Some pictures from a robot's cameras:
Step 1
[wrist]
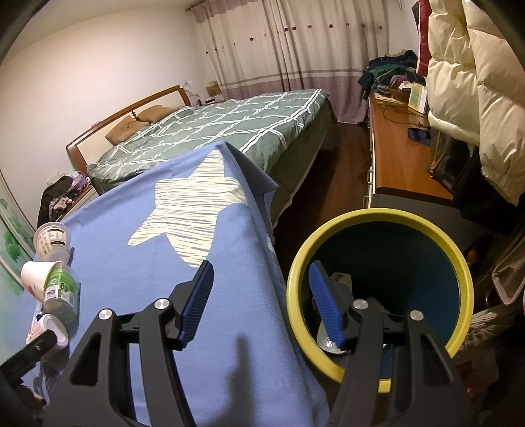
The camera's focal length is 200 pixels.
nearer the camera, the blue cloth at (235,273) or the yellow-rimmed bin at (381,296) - The blue cloth
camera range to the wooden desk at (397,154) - 58.6 cm
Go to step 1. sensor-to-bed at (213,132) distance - 120.5 cm
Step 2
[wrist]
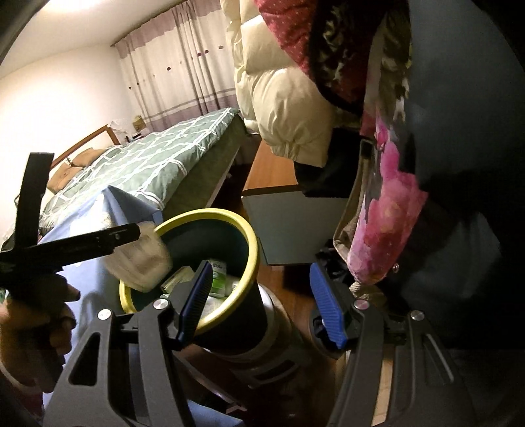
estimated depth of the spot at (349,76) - 13.7 cm
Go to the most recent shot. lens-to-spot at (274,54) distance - 18.5 cm
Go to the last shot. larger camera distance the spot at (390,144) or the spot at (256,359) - The spot at (256,359)
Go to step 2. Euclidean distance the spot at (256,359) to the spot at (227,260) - 29.3 cm
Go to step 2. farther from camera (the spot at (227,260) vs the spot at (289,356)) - The spot at (289,356)
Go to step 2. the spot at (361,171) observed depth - 21.9 cm
